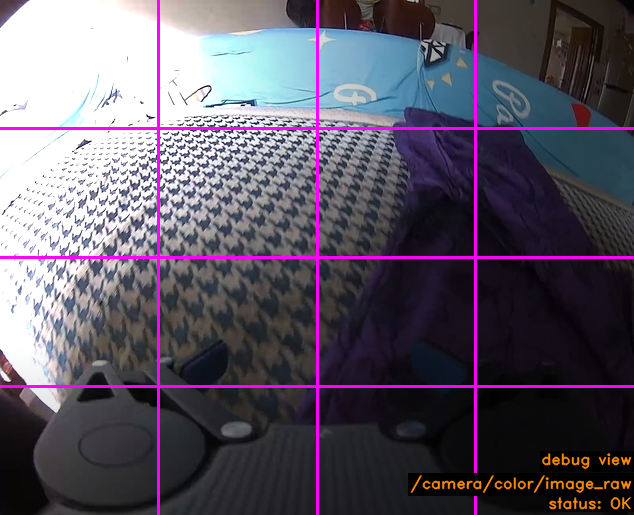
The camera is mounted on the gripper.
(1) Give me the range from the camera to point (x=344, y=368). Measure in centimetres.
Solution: 15.5
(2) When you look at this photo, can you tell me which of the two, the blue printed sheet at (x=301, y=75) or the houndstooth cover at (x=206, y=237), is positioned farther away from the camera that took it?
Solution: blue printed sheet
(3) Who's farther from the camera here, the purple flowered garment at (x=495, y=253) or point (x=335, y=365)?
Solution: purple flowered garment at (x=495, y=253)
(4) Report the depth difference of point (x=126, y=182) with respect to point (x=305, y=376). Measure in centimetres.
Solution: 14.5
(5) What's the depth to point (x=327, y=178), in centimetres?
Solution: 32.1
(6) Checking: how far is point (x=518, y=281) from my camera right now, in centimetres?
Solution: 21.7
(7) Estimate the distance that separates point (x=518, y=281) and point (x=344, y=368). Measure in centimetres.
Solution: 17.5
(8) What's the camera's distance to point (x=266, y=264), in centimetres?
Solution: 22.6
